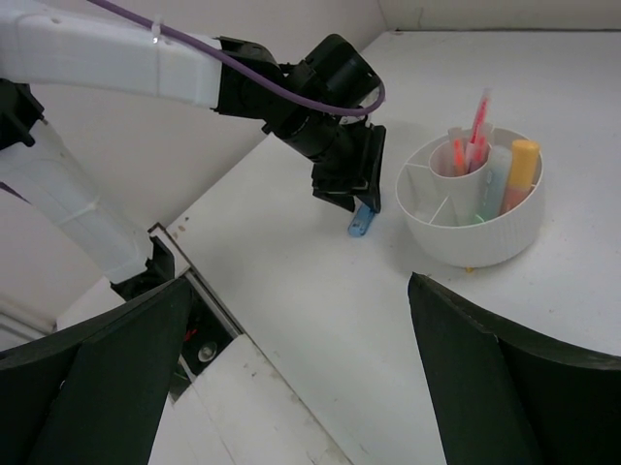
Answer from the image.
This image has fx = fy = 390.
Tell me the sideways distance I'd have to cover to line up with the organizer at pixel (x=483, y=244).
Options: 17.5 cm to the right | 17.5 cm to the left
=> 17.5 cm to the right
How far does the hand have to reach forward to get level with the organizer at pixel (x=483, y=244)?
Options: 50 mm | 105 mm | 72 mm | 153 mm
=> 153 mm
